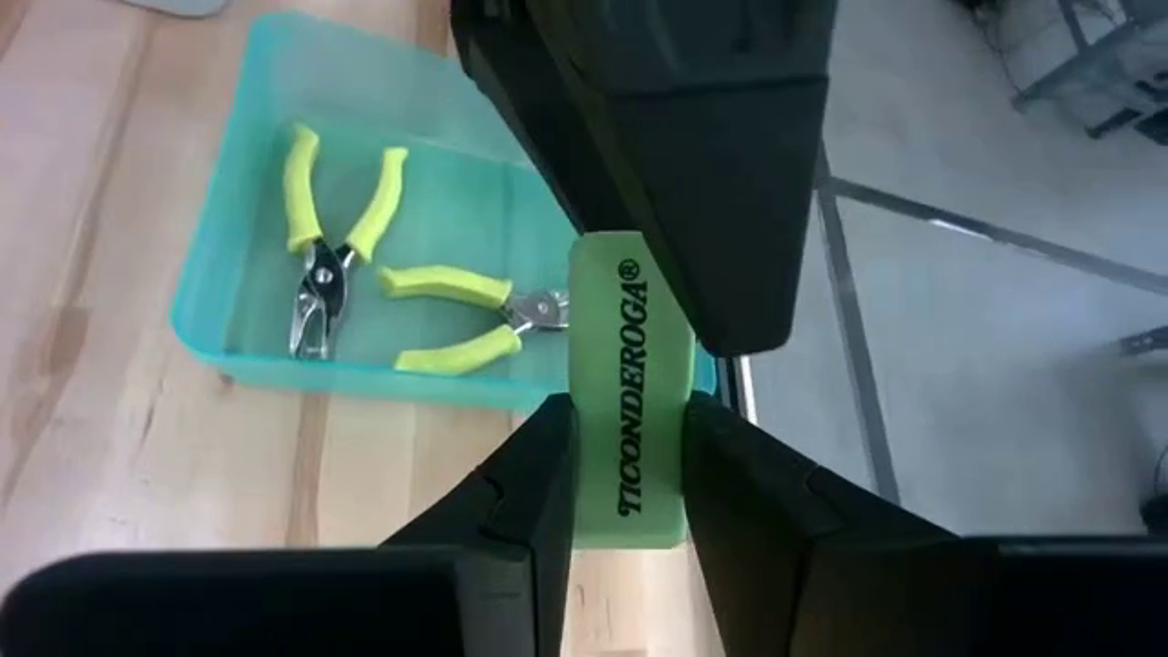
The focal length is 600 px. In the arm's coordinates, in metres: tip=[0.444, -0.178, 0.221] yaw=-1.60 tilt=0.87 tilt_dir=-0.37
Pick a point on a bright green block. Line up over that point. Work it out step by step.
Bright green block: pixel (628, 365)
Where the gripper would land: (637, 426)
Error right in the picture ≈ -0.007 m
Error up in the picture ≈ 0.007 m
Picture right, in the arm's axes = (cos(yaw), sin(yaw)) = (cos(-1.60), sin(-1.60)) = (-0.029, -1.000)
Picture up, in the arm's axes = (-sin(yaw), cos(yaw)) = (1.000, -0.029)
Move = error right × picture right + error up × picture up = -0.007 × (-0.029, -1.000) + 0.007 × (1.000, -0.029) = (0.007, 0.007) m
Target = tip + move = (0.444, -0.178) + (0.007, 0.007) = (0.451, -0.171) m
Distance to move = √(0.007² + 0.007²) = 0.010 m
Already lined up (within 0.02 m)? 0.010 < 0.02, so yes
